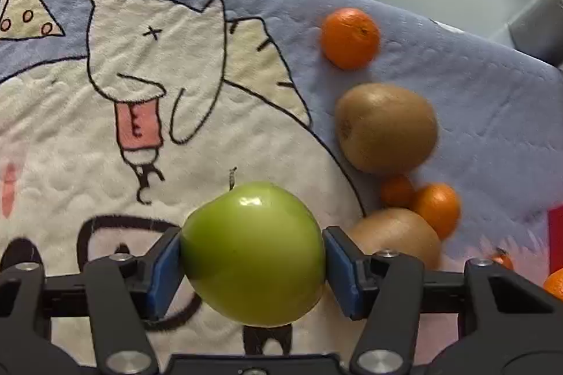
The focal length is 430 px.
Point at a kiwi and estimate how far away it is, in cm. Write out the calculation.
Pixel: (384, 124)
Edges: (382, 83), (392, 174)
Span in the image = √((392 − 382)² + (174 − 83)²) = 92 px
Physical span ≈ 5.4 cm
Depth = focal length × physical span / span in the image = 430 × 5.4 / 92 = 25.2 cm
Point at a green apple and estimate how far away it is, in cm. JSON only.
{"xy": [253, 252], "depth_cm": 12.2}
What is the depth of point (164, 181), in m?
0.24
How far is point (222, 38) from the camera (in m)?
0.27
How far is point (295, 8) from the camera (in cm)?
29.4
